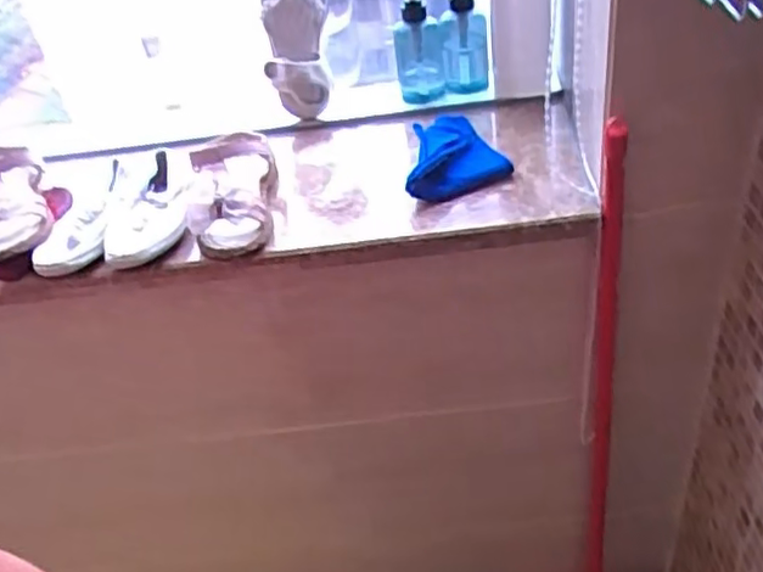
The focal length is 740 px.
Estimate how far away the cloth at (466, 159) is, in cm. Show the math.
Opposite edges: (409, 173), (513, 173)
Physical size ≈ 12.2 cm
Apparent size = 513 - 409 = 104 px
Distance = focal length × physical size / apparent size = 740 × 12.2 / 104 = 86.8 cm
